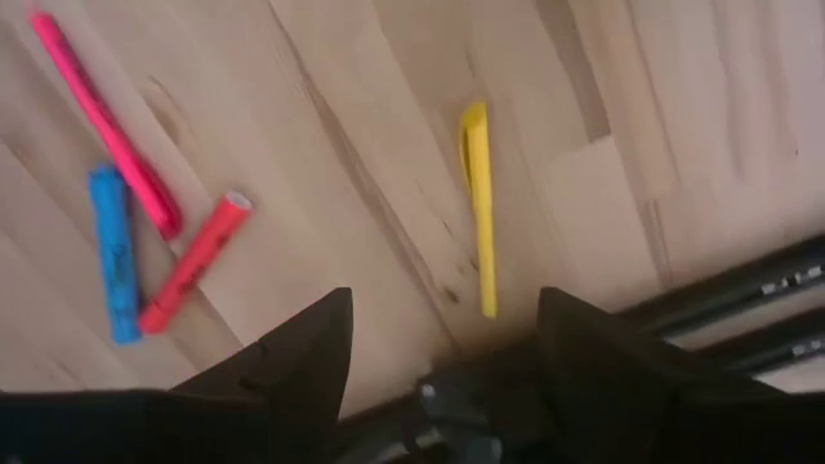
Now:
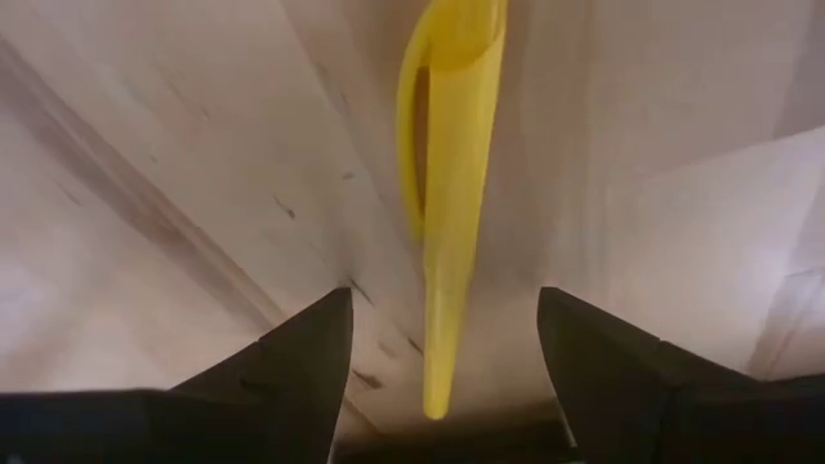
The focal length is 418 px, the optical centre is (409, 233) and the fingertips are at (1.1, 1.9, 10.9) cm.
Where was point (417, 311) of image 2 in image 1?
[475, 242]
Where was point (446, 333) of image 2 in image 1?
[487, 258]
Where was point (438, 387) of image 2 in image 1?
[489, 299]
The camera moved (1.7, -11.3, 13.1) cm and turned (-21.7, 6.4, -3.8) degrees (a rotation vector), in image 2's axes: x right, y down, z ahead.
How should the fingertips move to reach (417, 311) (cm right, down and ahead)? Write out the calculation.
In image 1: (475, 242)
Lens distortion: small
With the camera's turn undone = (475, 242) rotated by (21.7, -6.4, 3.8) degrees = (435, 81)
Shift in y = 81 - 311 = -230 px
Pixels from centre = 81 - 233 = -152 px
Depth = (focal length × move down - pixels from centre × move ahead) / shift = (418 × (-11.3) - (-152) × 13.1) / (-230) = (-4723.4 - (-1991.2)) / (-230) = -2732.2 / (-230) = 11.9 cm
Right of the camera = (x - centre x) × depth / focal length = (417 - 409) × 11.9 / 418 = 0.2 cm
Down from the camera = (y - centre y) × depth / focal length = (311 - 233) × 11.9 / 418 = 2.2 cm
From the fingertips = (right, down, depth) - fingertips = (0.2, 2.2, 11.9) - (1.1, 1.9, 10.9) = (-0.9, 0.3, 1.0) cm
Between the fingers? maybe
